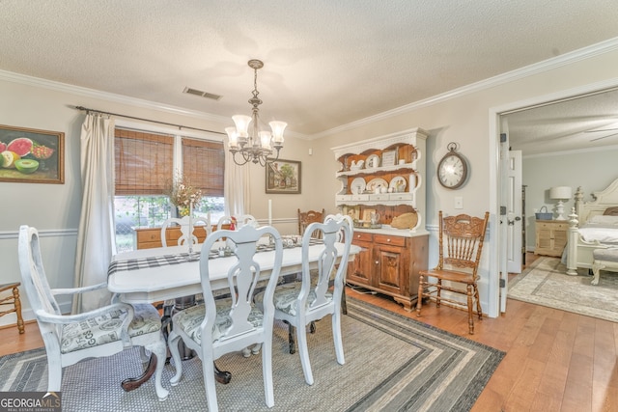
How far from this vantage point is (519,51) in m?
2.31

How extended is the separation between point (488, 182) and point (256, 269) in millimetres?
2650

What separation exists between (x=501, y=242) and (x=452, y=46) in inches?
81.5

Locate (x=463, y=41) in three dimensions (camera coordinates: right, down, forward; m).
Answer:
(1.24, -1.32, 2.18)

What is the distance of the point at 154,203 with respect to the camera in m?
3.57

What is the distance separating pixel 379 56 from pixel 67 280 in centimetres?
399

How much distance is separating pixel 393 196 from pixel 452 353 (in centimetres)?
186

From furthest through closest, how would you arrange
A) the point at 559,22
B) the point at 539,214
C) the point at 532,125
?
the point at 539,214 > the point at 532,125 > the point at 559,22

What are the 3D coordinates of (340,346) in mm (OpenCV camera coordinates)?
(234, 1049, 2018)

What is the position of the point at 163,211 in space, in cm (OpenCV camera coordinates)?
(-195, 8, 363)

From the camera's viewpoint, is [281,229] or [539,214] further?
[539,214]

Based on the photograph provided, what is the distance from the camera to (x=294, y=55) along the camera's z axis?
7.73 feet

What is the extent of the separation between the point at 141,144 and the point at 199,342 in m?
2.91

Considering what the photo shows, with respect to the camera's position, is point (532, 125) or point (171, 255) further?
point (532, 125)

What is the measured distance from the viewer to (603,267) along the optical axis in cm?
396

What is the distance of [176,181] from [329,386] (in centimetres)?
304

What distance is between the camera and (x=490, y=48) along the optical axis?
2271 mm

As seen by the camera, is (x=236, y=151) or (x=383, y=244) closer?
(x=236, y=151)

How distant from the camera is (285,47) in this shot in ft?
7.35

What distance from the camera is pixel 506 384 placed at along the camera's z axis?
1.78 m

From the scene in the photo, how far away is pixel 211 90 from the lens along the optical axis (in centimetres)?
308

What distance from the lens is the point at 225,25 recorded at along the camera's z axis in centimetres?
197

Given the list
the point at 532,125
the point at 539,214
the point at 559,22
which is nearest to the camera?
the point at 559,22
